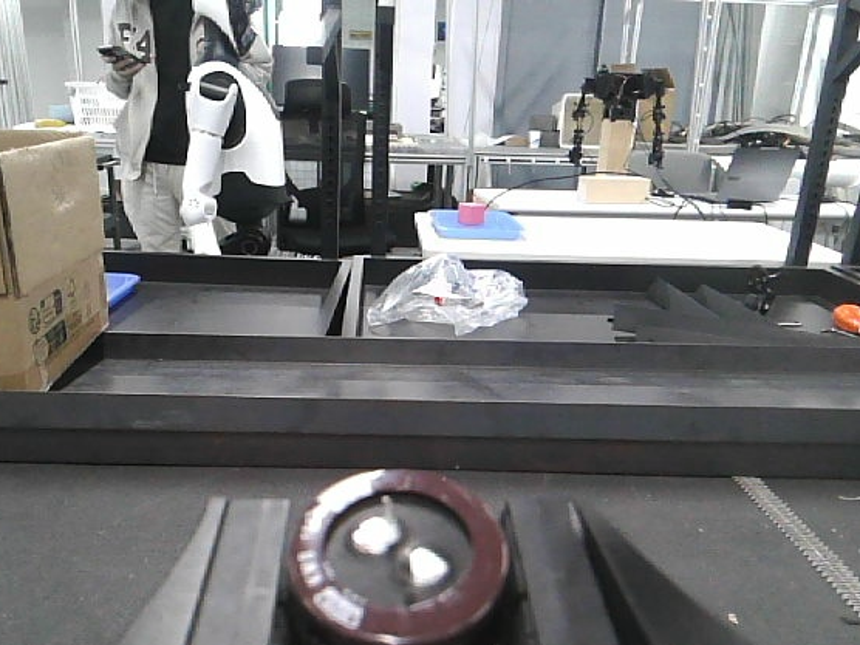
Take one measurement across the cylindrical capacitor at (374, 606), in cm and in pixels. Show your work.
Actual size ≈ 2.3 cm
Edge pixels: (293, 606), (495, 606)
Size in the image = 495 - 293 = 202 px
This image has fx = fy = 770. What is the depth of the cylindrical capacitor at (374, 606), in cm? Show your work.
Distance = focal length · actual size / size in the image = 770 · 2.3 / 202 = 8.8 cm
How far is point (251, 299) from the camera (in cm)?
159.2
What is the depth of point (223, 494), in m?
0.708
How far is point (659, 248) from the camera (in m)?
1.996
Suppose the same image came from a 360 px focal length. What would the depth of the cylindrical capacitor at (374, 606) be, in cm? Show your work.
Distance = focal length · actual size / size in the image = 360 · 2.3 / 202 = 4.1 cm
